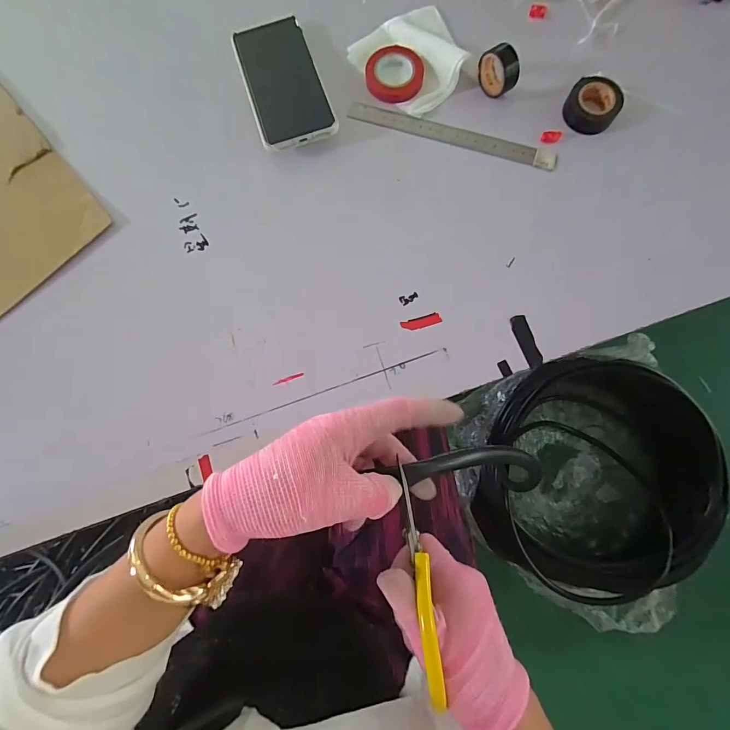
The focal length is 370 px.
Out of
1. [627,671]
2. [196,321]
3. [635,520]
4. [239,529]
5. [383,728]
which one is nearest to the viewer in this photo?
[239,529]

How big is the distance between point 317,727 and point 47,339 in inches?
16.62

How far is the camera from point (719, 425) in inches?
51.93

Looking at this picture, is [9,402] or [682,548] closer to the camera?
[9,402]

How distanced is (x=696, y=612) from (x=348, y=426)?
1935 millimetres

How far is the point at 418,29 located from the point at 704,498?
41.43 inches

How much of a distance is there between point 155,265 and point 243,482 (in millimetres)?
330

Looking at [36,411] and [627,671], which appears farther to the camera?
[627,671]

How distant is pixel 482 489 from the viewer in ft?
2.997

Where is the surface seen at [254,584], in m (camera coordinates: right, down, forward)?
(-0.119, 0.237, 0.405)

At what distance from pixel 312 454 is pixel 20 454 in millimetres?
356

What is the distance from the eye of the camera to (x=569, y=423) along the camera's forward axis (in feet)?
3.377

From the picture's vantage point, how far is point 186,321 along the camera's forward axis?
46.9 centimetres

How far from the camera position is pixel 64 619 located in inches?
8.21

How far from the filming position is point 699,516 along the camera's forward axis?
0.832m

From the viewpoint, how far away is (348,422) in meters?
0.234

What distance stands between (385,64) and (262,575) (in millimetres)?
568

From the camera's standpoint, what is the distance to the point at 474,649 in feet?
0.782

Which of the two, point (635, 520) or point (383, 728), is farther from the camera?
point (635, 520)

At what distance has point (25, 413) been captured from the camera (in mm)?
382

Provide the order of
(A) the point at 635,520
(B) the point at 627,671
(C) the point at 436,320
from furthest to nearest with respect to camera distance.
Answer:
(B) the point at 627,671 > (A) the point at 635,520 > (C) the point at 436,320

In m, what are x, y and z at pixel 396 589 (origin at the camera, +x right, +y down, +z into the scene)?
(0.020, 0.146, 0.244)

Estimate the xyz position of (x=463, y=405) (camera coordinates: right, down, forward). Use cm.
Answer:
(26.0, 10.7, 99.4)
